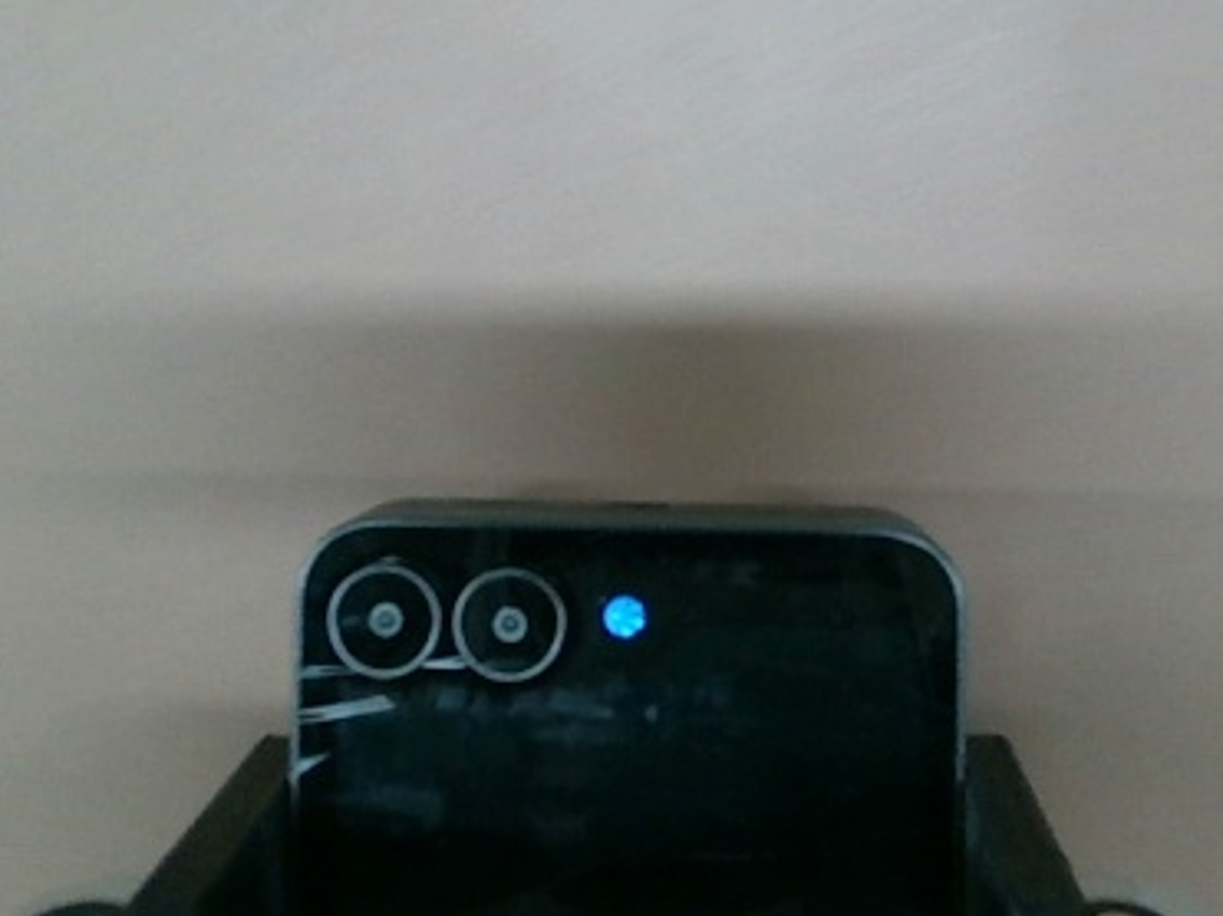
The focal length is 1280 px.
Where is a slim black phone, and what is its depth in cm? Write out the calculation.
Position in the image: (624, 756)
Endpoints: (295, 789), (957, 789)
Size in the image = 957 − 295 = 662 px
Physical size ≈ 6.9 cm
Distance from the camera = focal length × physical size ÷ size in the image = 1280 × 6.9 ÷ 662 = 13.3 cm
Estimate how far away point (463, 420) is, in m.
0.188
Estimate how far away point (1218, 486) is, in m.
0.187
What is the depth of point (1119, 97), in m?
0.182
